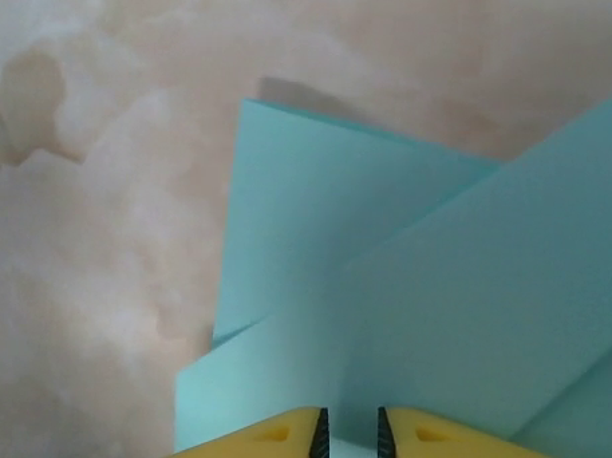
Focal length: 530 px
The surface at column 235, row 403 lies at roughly 11.0 centimetres from the camera.
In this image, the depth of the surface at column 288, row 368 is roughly 10.1 centimetres.
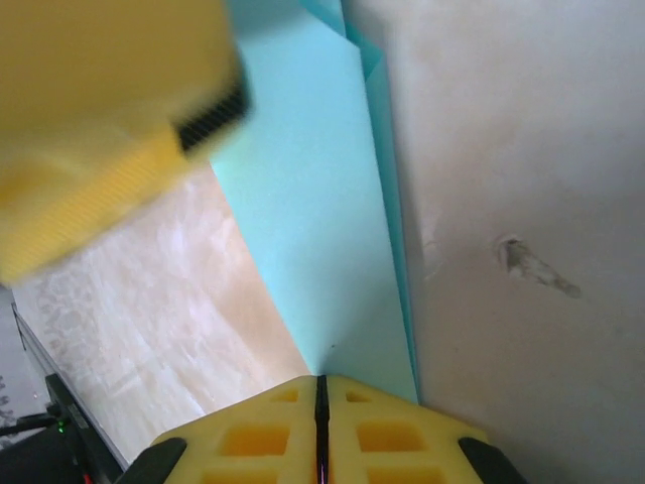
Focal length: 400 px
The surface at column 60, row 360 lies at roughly 38.1 centimetres from the camera.
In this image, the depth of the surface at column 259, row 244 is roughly 9.4 centimetres.
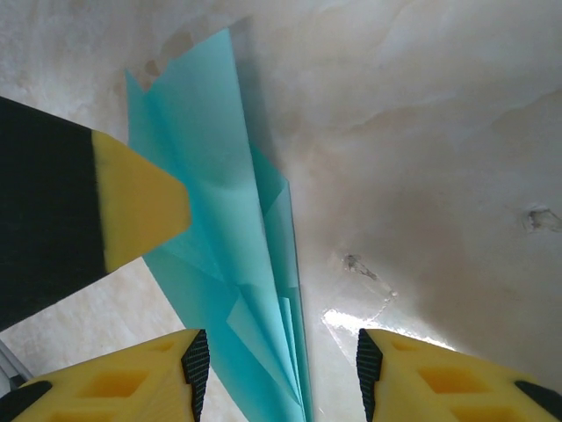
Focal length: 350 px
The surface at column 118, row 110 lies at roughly 20.2 centimetres from the camera.
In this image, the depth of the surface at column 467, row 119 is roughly 9.0 centimetres.
